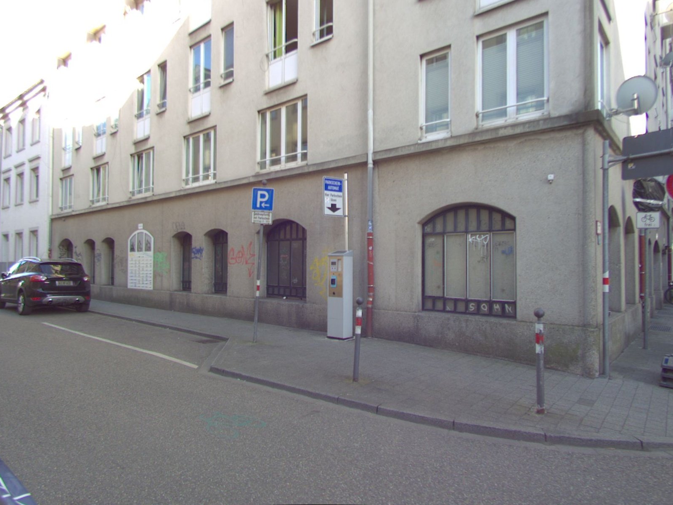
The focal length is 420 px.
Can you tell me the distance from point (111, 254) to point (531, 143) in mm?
15423

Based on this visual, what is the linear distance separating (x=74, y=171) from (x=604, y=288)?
19.4 meters

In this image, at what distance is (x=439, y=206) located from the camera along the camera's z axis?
294 inches

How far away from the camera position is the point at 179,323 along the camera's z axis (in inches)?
413

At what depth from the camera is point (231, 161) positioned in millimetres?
11020

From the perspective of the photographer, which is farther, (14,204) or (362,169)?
(14,204)

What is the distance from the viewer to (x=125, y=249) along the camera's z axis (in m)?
14.7

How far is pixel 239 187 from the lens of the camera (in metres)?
10.8

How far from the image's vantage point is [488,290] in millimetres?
7176

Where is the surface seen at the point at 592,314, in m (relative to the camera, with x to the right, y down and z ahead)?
(3.59, 0.85, 6.03)

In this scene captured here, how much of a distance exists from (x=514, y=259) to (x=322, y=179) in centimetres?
423

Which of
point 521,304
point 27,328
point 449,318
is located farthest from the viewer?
point 27,328

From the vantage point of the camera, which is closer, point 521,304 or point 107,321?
point 521,304

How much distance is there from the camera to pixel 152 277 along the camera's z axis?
1351 cm

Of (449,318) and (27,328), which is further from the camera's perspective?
(27,328)

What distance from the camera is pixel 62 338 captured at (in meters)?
8.44

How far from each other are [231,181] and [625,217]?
8.74 m

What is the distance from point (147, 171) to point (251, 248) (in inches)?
255

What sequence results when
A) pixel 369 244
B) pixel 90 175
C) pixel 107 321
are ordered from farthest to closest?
pixel 90 175 > pixel 107 321 > pixel 369 244

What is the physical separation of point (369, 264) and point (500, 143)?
10.2 feet

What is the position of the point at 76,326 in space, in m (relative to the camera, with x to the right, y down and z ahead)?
(-6.45, 1.78, 10.19)

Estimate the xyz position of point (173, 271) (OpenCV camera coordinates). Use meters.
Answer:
(-5.08, 0.58, 12.87)

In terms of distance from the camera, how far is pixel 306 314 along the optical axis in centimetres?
927
